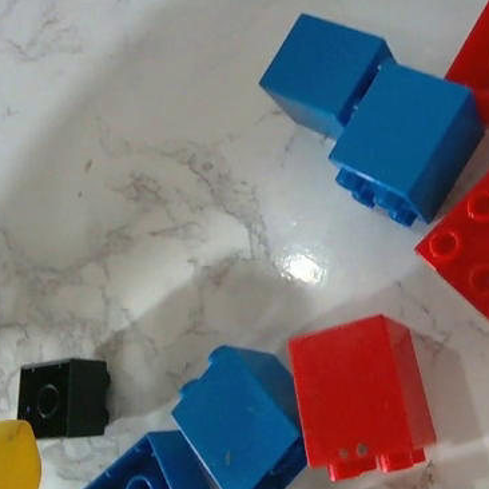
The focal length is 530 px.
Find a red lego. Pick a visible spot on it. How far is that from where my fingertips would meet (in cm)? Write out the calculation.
Where the fingertips would meet: pixel (297, 451), depth ≈ 9.3 cm
Red lego: pixel (357, 378), depth ≈ 15.1 cm
Forward = object depth - fingertip depth = 15.1 - 9.3 = 5.8 cm
Right of the fingertips ≈ 1.8 cm
Down from the fingertips ≈ 0.1 cm
Distance = √(forward² + right² + down²) = √(5.8² + 1.8² + 0.1²) = 6.1 cm
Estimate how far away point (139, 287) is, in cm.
23.9
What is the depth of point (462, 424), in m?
0.165
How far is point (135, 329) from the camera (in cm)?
23.4
